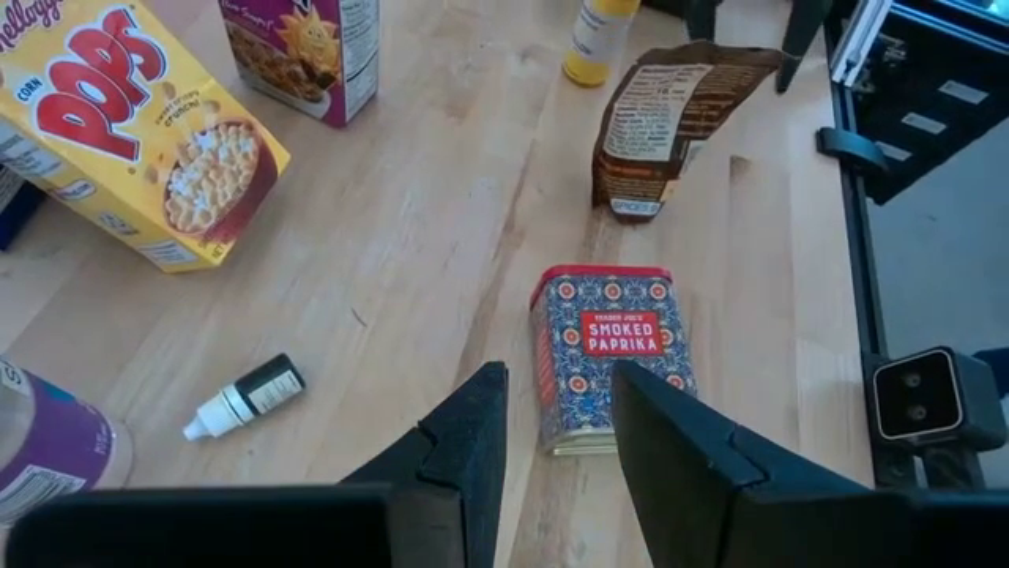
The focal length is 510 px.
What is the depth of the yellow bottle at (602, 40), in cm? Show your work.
Physical size ≈ 3.7 cm
Edges: (572, 28), (622, 48)
Apparent size = √((622 − 572)² + (48 − 28)²) = 54 px
Depth = focal length × physical size ÷ apparent size = 510 × 3.7 ÷ 54 = 34.9 cm
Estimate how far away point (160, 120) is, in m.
0.208
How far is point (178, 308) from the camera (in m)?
0.241
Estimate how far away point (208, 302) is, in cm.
24.5
